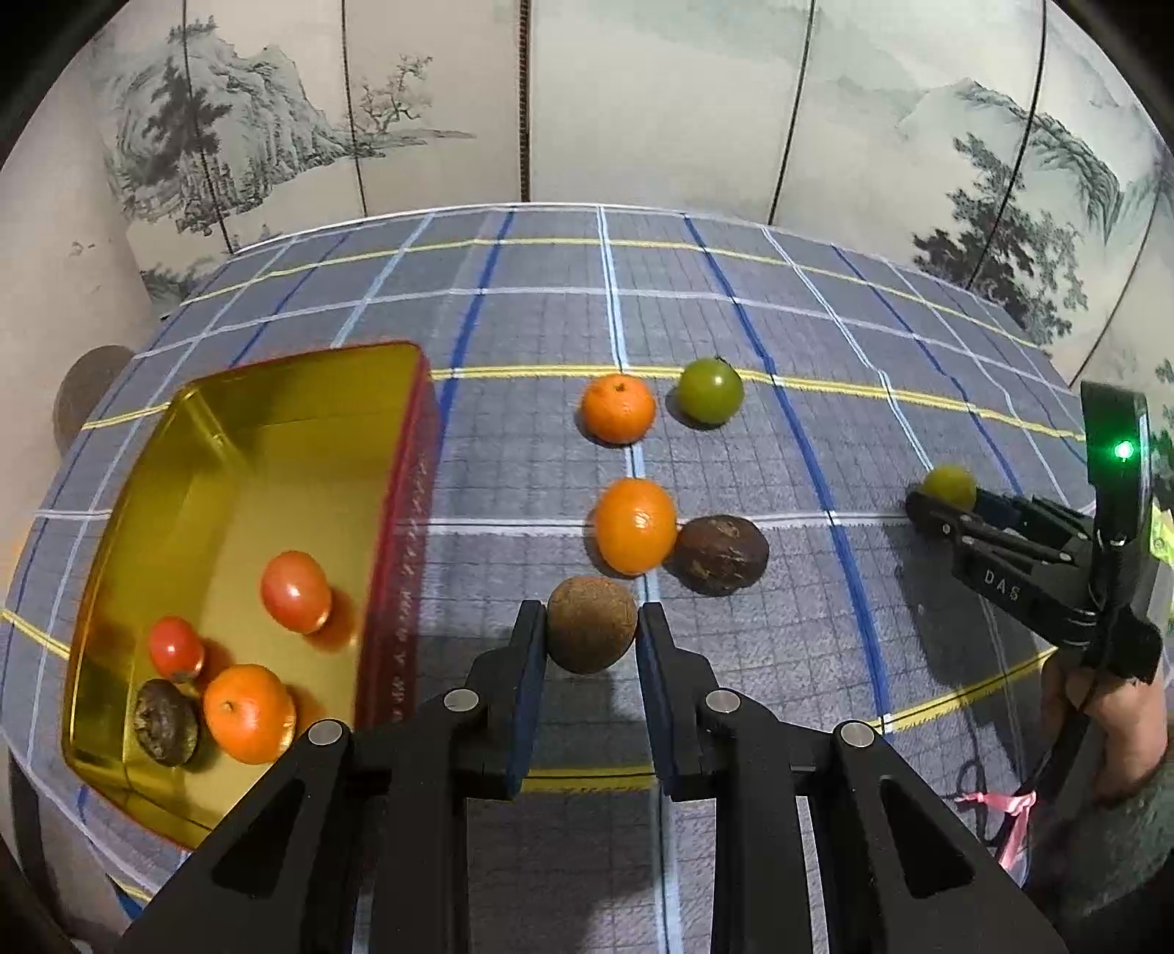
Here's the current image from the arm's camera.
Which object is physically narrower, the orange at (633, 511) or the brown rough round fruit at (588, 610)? The brown rough round fruit.
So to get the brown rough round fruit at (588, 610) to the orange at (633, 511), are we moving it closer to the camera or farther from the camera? Farther.
